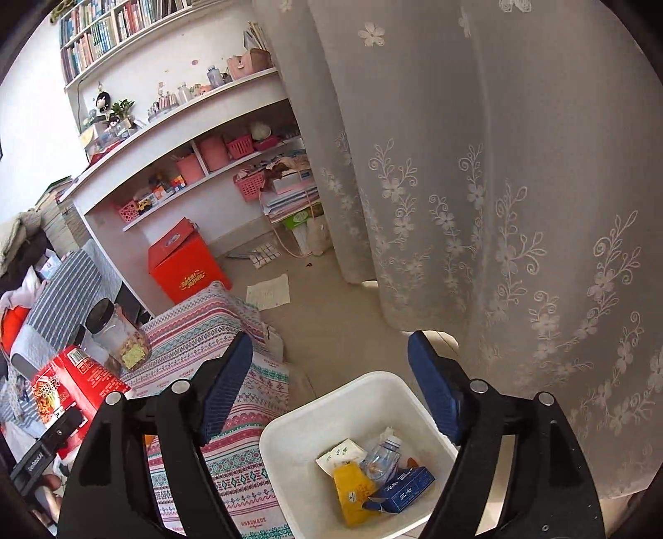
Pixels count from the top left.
How far away does the spot at (x=475, y=74) sit from the point where this was shot (centimeters)?

20.0

Is the camera closer to the red box at (x=187, y=270) than to the crushed plastic bottle at (x=383, y=456)? Return a boolean.

False

I'd like the distance from the camera to the white wrapper at (x=340, y=456). In centimeters, please.

39.4

distance camera the white bin at (x=365, y=394)
In centimeters, please.

35.0

Please compare the spot at (x=255, y=107) and the spot at (x=262, y=418) and say which is nearer to the camera.

spot at (x=262, y=418)

